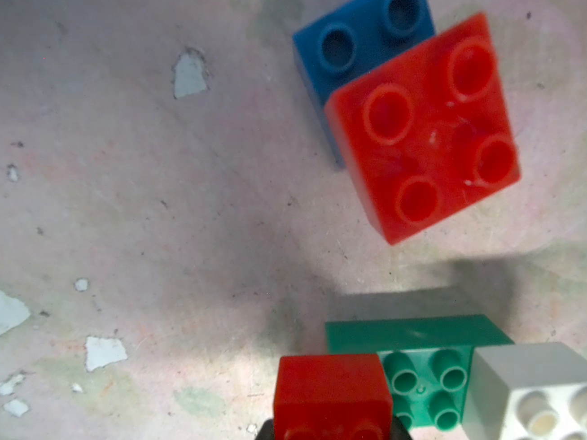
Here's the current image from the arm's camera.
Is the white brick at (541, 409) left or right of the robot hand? Right.
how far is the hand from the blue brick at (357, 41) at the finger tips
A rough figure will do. About 10 cm.
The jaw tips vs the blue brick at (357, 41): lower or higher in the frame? Lower.
